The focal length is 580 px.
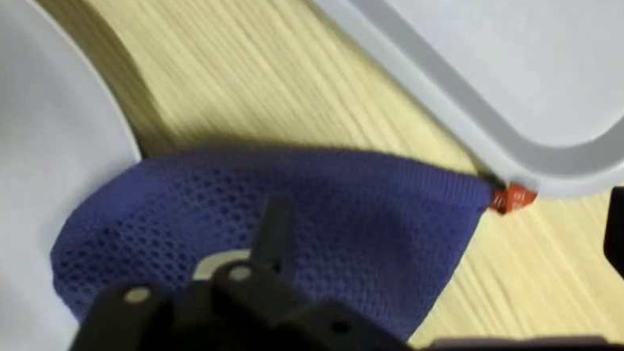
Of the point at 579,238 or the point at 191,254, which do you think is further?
the point at 579,238

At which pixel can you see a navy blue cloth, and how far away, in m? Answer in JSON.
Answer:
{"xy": [344, 218], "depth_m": 0.254}

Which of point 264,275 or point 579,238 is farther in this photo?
point 579,238

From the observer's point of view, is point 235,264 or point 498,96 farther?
point 498,96

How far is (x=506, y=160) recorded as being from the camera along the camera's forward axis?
0.263 meters

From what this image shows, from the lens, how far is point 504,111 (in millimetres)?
270

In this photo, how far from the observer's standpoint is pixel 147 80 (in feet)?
0.842

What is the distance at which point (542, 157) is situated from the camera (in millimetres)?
274

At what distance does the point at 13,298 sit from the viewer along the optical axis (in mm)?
290

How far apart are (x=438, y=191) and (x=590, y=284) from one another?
0.111m

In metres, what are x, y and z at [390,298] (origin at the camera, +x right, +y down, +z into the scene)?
(0.035, 0.054, 0.257)

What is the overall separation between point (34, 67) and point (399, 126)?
0.525 ft

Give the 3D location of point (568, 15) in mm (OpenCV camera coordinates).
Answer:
(116, -72, 254)

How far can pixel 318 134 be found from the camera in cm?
27.2

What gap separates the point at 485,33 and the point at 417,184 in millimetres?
77

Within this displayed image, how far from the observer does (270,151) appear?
0.262 metres

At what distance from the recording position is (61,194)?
0.271m

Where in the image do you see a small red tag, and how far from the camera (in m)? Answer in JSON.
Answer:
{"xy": [514, 199], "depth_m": 0.270}

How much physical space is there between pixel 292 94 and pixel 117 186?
86 mm
